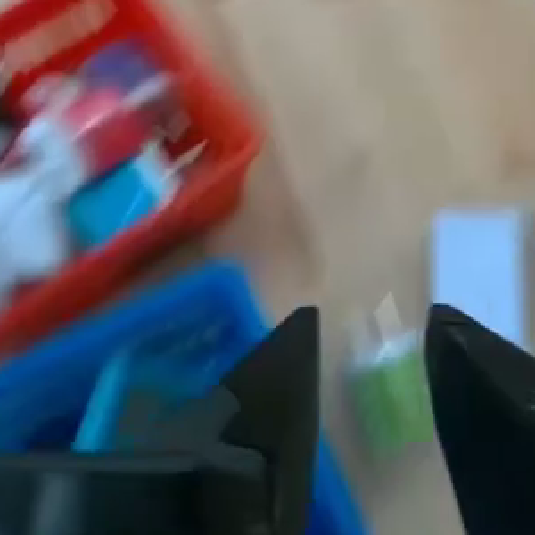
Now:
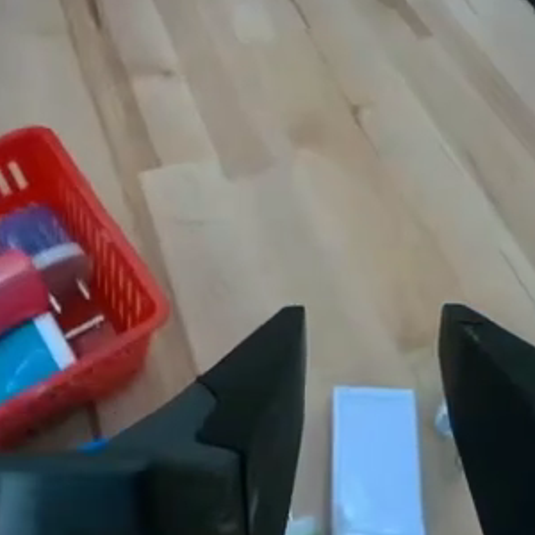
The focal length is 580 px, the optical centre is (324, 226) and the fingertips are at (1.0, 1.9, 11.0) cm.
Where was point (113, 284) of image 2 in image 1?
[207, 114]
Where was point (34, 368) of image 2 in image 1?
[146, 199]
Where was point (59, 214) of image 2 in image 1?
[146, 47]
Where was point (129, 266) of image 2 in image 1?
[216, 98]
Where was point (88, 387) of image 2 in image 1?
[192, 219]
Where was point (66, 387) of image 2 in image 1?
[171, 221]
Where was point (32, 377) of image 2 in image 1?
[146, 207]
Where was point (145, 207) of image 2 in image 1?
[233, 32]
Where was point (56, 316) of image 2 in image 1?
[163, 144]
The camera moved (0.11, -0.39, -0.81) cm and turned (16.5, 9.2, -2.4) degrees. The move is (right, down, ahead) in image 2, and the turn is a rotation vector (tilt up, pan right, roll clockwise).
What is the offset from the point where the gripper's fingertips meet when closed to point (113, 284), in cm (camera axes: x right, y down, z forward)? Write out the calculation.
Match in image 1: (207, 114)
Lens distortion: small
Without the rotation = (207, 114) rotated by (-16.5, -9.2, 2.4) degrees = (109, 275)
Disparity in y = 275 - 284 = -9 px, too small to triangulate
Depth by eye ≈ 23.8 cm
Right of the camera = (x - centre x) × depth / focal length = (113 - 324) × 23.8 / 580 = -8.7 cm
Down from the camera = (y - centre y) × depth / focal length = (284 - 226) × 23.8 / 580 = 2.4 cm
Offset = (right, down, depth) - fingertips = (-8.7, 2.4, 23.8) - (1.0, 1.9, 11.0) = (-9.7, 0.5, 12.8) cm
Between the fingers? no
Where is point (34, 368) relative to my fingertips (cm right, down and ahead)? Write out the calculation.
Match in image 1: (146, 199)
Lens distortion: small, but the point shifts too little to triangulate reliably
Depth by eye ≈ 20.9 cm
Right of the camera = (x - centre x) × depth / focal length = (34 - 324) × 20.9 / 580 = -10.4 cm
Down from the camera = (y - centre y) × depth / focal length = (368 - 226) × 20.9 / 580 = 5.1 cm
Offset = (right, down, depth) - fingertips = (-10.4, 5.1, 20.9) - (1.0, 1.9, 11.0) = (-11.4, 3.2, 9.9) cm
Between the fingers? no
